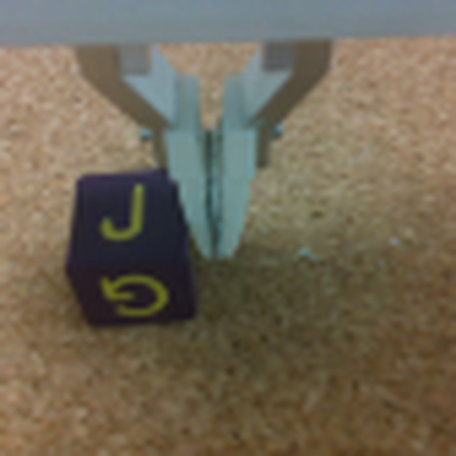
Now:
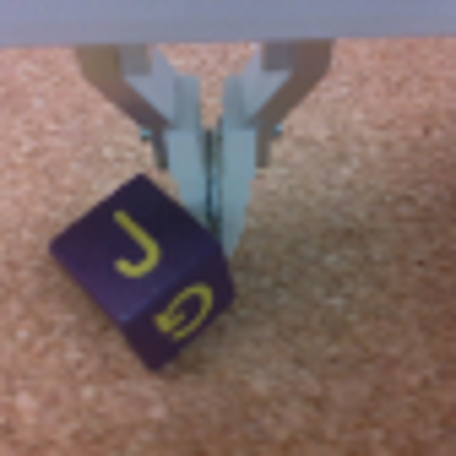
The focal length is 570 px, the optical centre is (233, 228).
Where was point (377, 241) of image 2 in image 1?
hidden
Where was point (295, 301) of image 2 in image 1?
[52, 291]
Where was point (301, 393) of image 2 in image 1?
[26, 374]
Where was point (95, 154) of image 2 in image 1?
out of view
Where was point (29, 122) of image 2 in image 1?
out of view
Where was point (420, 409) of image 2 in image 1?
[130, 392]
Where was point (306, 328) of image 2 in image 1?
[53, 315]
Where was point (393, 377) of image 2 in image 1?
[116, 362]
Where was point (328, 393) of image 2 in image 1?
[51, 374]
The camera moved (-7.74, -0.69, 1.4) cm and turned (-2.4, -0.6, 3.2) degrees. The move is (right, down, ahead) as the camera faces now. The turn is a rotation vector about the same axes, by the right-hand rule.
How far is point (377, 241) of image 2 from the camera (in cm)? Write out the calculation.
Same point in image 1: hidden, so can't triangulate
Depth: about 19.2 cm
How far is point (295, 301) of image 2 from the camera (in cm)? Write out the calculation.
Same point in image 1: (52, 291)
Lens distortion: small
With the camera's turn undone = (52, 291) rotated by (2.4, 0.6, -3.2) degrees = (62, 277)
Disparity in x = 62 - 295 = -233 px
Pixels from centre = 62 - 233 = -171 px
Depth = (focal length * move right - pixels from centre * move ahead) / disparity = (570 * (-7.74) - (-171) * 1.4) / (-233) = (-4411.8 - (-239.4)) / (-233) = -4172.4 / (-233) = 17.9 cm
